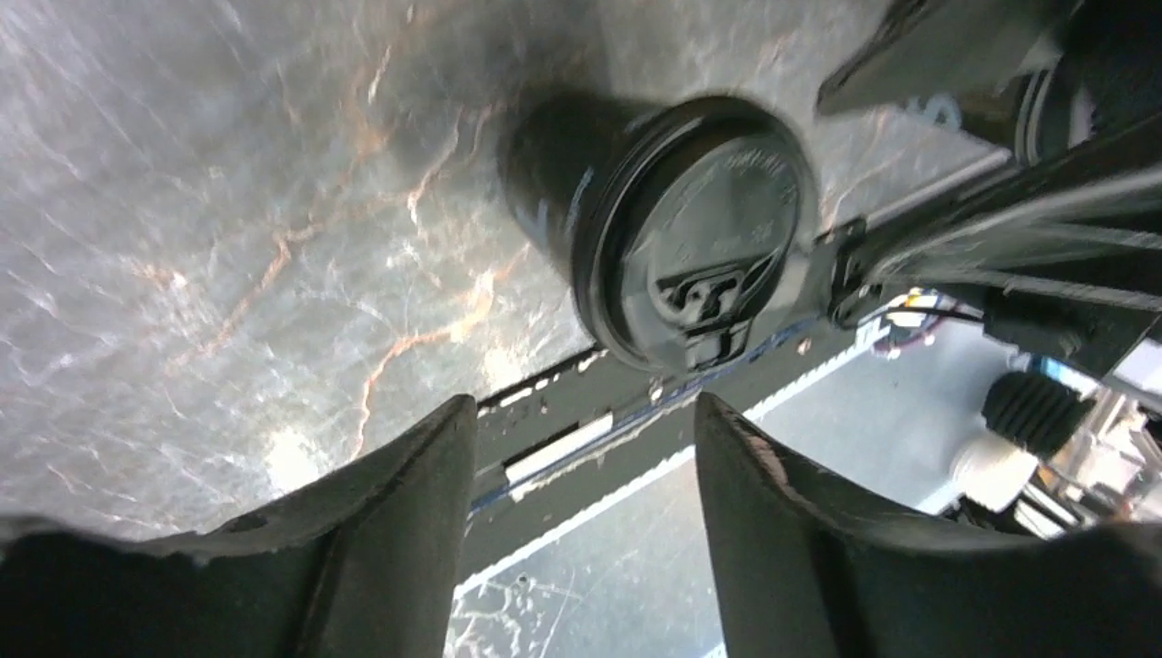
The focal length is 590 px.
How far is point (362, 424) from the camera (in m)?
0.26
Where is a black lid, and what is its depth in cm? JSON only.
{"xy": [711, 195], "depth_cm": 16.2}
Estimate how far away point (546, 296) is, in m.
0.28
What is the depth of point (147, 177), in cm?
17.9
